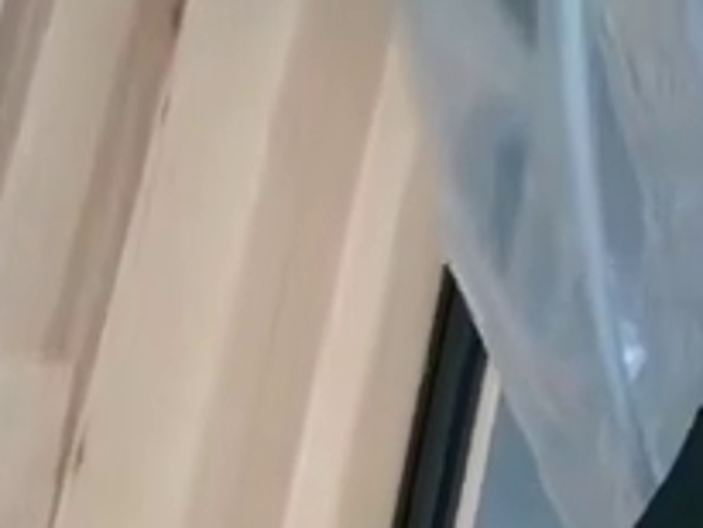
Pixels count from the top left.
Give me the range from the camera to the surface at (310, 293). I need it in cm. Around 48.2 centimeters
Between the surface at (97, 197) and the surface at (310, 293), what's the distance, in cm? Around 9.2 centimeters
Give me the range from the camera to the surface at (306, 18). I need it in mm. Around 480 millimeters
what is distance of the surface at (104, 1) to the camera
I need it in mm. Around 440 millimeters
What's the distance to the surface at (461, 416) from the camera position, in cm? Around 50.2 centimeters
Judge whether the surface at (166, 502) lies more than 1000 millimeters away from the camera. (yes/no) No
